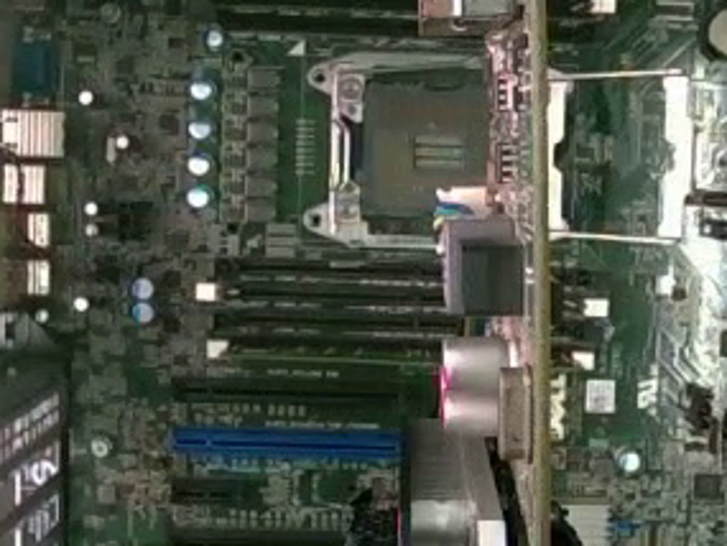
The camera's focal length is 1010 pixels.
Q: Does the CPU socket seen at [378, 146] lie beyond 20 cm of the camera? Format: JSON
A: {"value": true}
Q: So how far away from us is the spot at [136, 182] in this picture? Answer in centimeters. Format: JSON
A: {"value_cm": 39.5}
Q: Give the 3D distance separating the spot at [90, 544] and the CPU socket seen at [378, 146]. Answer in centimeters. Format: JSON
A: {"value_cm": 19.6}
Q: camera to the spot at [90, 544] distance pls
Answer in centimeters. Format: JSON
A: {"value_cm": 41.0}
Q: What is the distance between the camera and the spot at [651, 179]? Answer in centimeters. Format: JSON
A: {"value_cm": 38.7}
Q: Tell me if the spot at [286, 289] is nearer to the camera than 70 cm. Format: JSON
A: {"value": true}
Q: Work out how far the spot at [419, 284] is from the camera's viewpoint. Answer in centimeters. Format: JSON
A: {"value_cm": 39.3}
